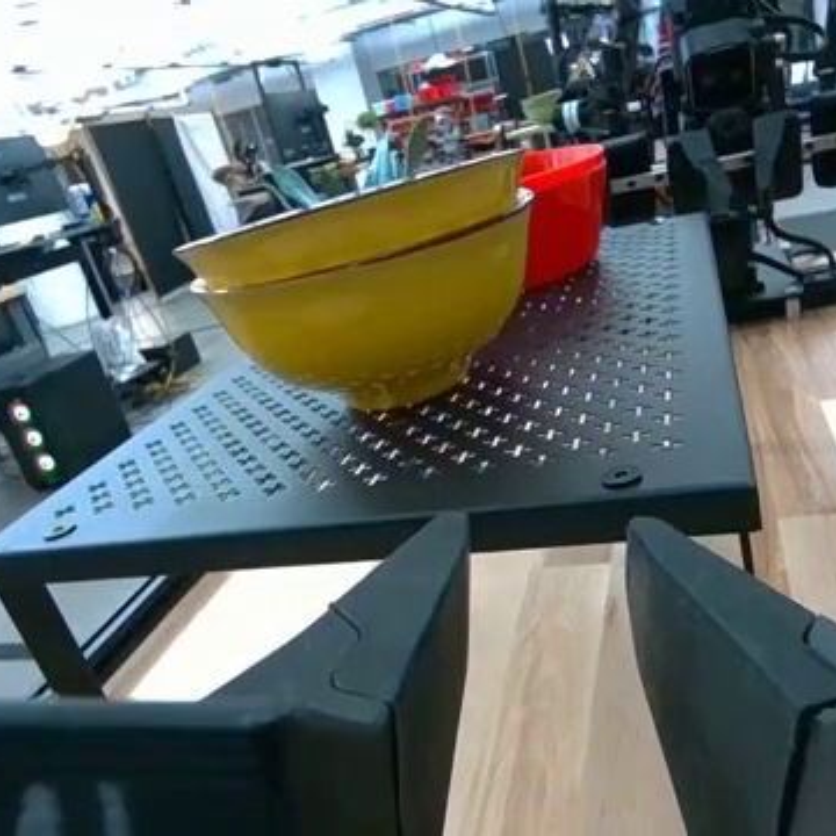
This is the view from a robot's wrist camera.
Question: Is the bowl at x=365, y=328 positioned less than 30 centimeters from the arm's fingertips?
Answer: Yes.

